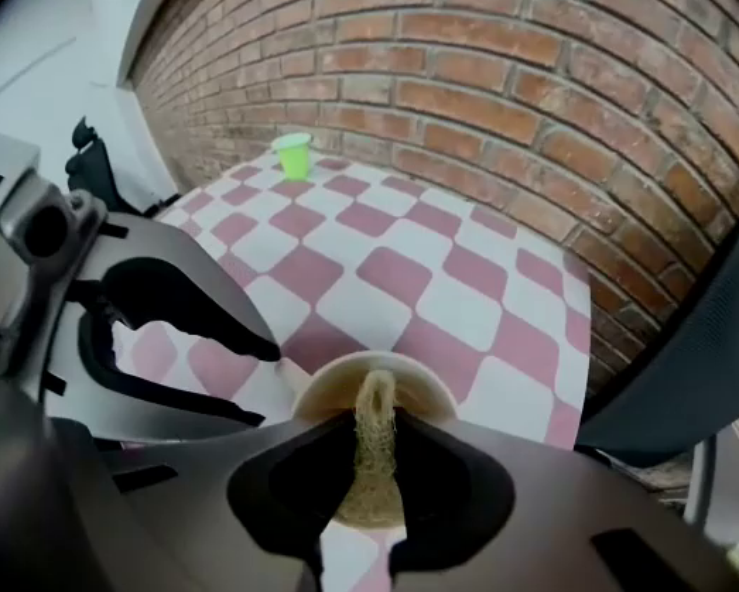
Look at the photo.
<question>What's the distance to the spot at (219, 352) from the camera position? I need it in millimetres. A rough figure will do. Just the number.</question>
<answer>203</answer>
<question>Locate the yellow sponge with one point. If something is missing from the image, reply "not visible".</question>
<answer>(372, 455)</answer>
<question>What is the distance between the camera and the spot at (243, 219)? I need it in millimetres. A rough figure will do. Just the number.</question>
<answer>334</answer>
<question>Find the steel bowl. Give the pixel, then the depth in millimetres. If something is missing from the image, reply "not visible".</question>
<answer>not visible</answer>
